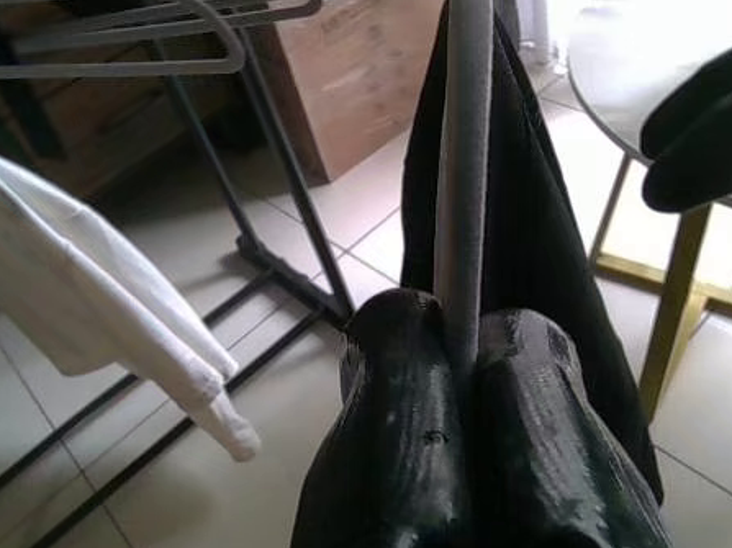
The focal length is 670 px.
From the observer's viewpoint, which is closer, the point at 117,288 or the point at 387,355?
the point at 387,355

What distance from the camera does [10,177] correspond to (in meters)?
0.573

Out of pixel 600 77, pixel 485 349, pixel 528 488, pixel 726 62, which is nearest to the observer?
pixel 528 488

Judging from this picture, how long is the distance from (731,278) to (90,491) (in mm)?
1003

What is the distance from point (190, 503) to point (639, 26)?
2.637 ft

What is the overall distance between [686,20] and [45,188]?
643mm

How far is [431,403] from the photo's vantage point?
70mm

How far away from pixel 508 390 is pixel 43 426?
1.158m

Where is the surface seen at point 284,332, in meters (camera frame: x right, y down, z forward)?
(-0.130, 0.094, 1.047)

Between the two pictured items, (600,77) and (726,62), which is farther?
(600,77)

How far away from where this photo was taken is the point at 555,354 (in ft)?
0.261

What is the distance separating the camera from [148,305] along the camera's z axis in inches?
26.54

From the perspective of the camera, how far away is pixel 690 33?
0.638m

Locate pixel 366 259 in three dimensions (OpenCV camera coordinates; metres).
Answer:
(-0.001, -0.023, 1.104)

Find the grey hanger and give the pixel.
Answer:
(467,123)

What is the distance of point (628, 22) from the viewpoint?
2.247 ft

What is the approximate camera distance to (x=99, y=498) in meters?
0.942

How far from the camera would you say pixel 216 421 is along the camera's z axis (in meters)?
0.807
